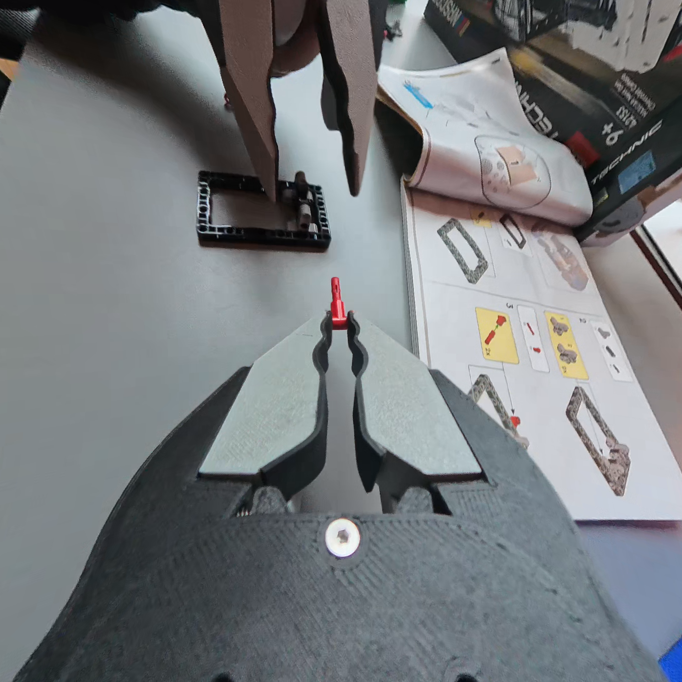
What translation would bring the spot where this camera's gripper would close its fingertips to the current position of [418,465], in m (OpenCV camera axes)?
(0.018, 0.043, -0.087)

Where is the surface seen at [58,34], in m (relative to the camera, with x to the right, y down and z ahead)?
(-0.222, -0.240, 0.225)

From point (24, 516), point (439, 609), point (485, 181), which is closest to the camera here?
point (439, 609)

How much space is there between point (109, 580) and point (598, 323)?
334mm

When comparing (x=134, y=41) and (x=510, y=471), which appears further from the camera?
(x=134, y=41)

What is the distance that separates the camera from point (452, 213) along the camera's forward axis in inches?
10.13

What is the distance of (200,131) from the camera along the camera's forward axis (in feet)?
0.733

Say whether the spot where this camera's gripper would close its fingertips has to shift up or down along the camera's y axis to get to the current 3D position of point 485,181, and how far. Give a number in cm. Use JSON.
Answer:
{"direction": "up", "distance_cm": 12.0}

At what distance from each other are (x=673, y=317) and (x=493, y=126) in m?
0.268

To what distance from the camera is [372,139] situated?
0.916 feet

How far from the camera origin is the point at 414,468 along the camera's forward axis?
65mm

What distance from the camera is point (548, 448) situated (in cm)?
18.5

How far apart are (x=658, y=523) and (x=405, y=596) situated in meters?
0.259

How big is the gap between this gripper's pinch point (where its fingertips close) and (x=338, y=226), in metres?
0.101

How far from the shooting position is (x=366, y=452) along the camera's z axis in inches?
2.89

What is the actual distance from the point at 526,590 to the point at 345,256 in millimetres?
197

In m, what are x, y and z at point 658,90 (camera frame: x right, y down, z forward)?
(0.271, -0.214, 0.244)

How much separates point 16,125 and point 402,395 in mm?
290

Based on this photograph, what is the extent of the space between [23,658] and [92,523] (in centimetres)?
4.1

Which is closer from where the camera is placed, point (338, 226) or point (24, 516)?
point (24, 516)

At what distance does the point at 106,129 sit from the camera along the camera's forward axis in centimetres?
20.0

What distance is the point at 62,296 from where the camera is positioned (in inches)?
5.91

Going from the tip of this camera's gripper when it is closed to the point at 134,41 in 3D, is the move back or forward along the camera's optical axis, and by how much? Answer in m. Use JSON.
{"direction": "forward", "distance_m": 0.093}

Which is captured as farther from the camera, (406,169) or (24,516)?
(406,169)

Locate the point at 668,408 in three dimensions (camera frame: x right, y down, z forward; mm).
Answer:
(269, 55, 235)

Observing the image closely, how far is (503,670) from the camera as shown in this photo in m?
0.037

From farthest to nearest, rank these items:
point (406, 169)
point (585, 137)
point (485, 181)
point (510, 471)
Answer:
1. point (585, 137)
2. point (406, 169)
3. point (485, 181)
4. point (510, 471)
